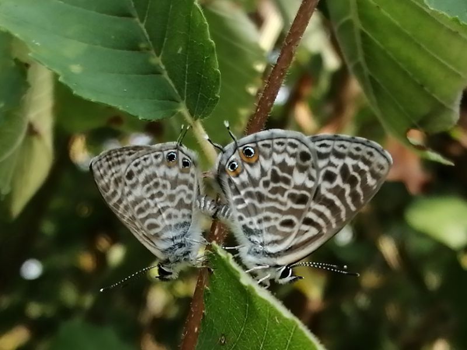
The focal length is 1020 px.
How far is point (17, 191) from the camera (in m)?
0.093
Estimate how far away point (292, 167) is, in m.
0.080
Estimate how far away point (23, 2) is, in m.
0.072
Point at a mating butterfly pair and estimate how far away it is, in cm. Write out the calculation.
Pixel: (253, 192)
Edges: (108, 204), (382, 183)
Size in pixels = √((382 − 108)² + (204 − 183)²) = 275 px
Physical size ≈ 2.2 cm
Distance = focal length × physical size ÷ size in pixels = 1020 × 2.2 ÷ 275 = 8.2 cm
